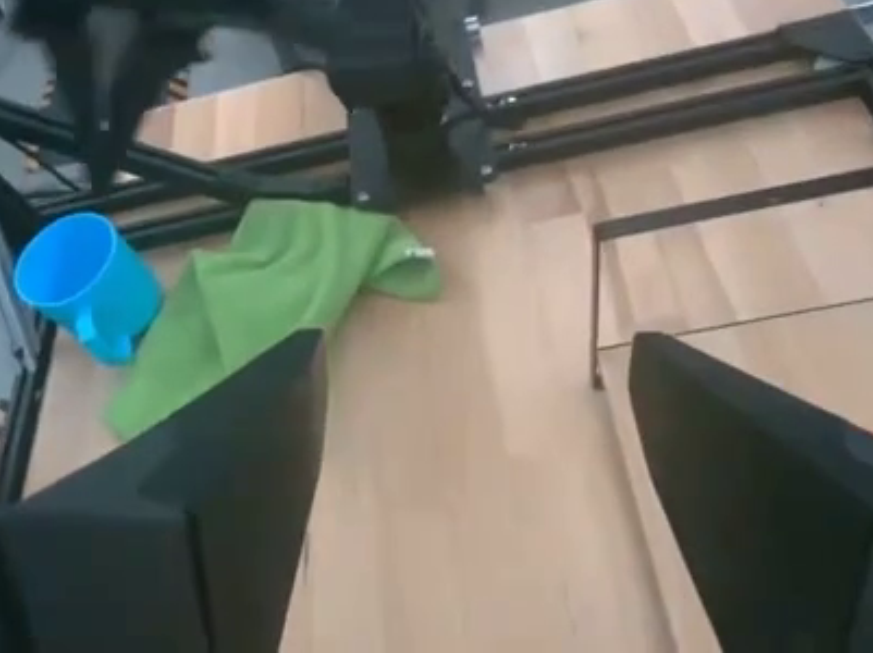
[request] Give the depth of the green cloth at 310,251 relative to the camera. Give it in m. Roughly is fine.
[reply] Depth: 0.58 m.
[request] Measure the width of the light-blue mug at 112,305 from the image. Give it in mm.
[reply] Probably around 78 mm.
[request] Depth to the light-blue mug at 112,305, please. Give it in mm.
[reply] Around 547 mm.
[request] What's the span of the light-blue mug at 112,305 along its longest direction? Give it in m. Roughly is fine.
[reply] Looks like 0.12 m.
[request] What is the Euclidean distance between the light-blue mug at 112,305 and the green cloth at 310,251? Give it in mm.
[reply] roughly 161 mm
